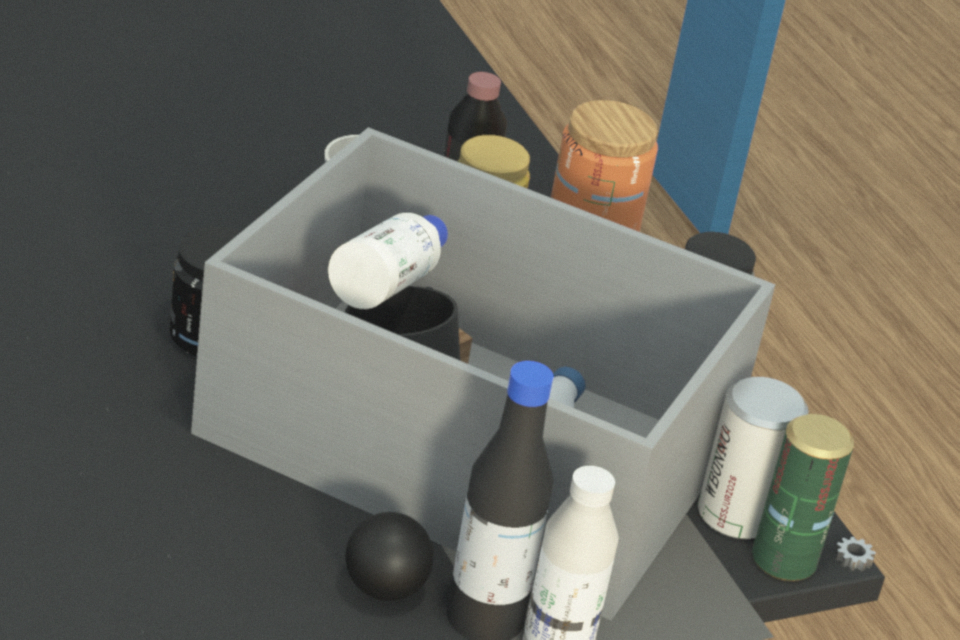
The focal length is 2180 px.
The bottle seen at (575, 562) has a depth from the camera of 5.1 feet.
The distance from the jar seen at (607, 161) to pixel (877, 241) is 5.2 feet.
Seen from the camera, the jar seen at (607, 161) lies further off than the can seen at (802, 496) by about 1.0 feet.
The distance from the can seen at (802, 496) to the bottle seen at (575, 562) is 0.7 feet.
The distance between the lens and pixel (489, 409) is 5.3 feet.
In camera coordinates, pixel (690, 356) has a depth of 6.0 feet.
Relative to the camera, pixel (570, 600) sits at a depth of 5.2 feet.
